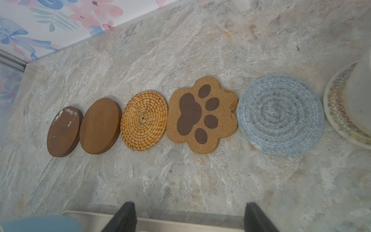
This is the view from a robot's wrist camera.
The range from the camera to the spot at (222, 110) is 11.3in.
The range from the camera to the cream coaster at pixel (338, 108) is 8.7in.
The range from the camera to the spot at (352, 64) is 8.9in.
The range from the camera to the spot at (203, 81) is 12.4in.
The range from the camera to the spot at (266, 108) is 10.2in.
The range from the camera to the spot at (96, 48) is 19.3in.
